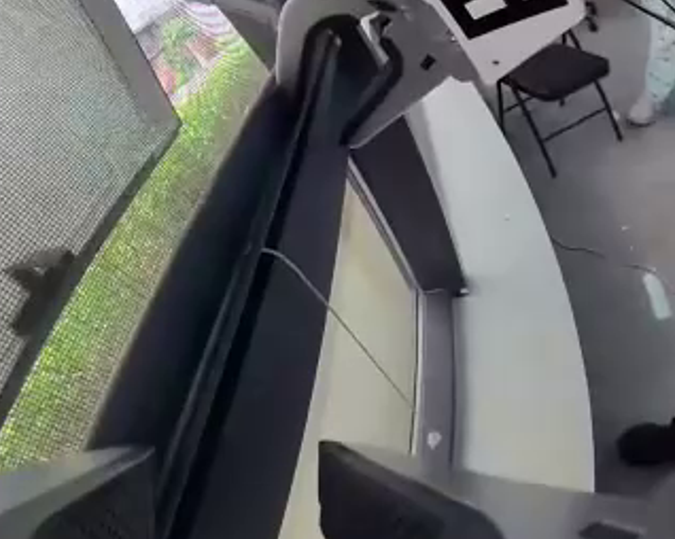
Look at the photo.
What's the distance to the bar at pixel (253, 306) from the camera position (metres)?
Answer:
Somewhere near 0.141 m.
